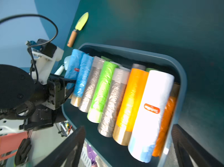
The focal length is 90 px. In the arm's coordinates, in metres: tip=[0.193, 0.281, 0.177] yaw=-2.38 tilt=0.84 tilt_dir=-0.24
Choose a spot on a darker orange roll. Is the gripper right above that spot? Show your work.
Darker orange roll: pixel (165, 123)
Where the gripper would land: (151, 121)
Offset right in the picture ≈ 0.018 m
Offset up in the picture ≈ -0.007 m
Picture right, in the arm's axes = (cos(yaw), sin(yaw)) = (cos(-2.38), sin(-2.38)) = (-0.724, -0.690)
Picture up, in the arm's axes = (-sin(yaw), cos(yaw)) = (0.690, -0.724)
Move = offset right × picture right + offset up × picture up = 0.018 × (-0.724, -0.690) + (-0.007) × (0.690, -0.724) = (-0.018, -0.007) m
Target = tip + move = (0.193, 0.281) + (-0.018, -0.007) = (0.175, 0.274) m
Length of the move = √((-0.018)² + (-0.007)²) = 0.019 m
Lined up (within 0.02 m)? 0.019 < 0.02, so yes
